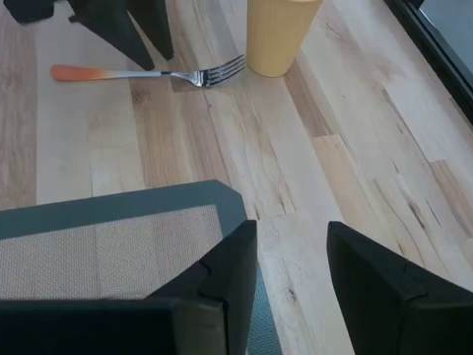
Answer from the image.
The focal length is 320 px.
How far is it, along the gripper's heading, from the fingertips to the cup? Roughly is fine.
Answer: roughly 246 millimeters
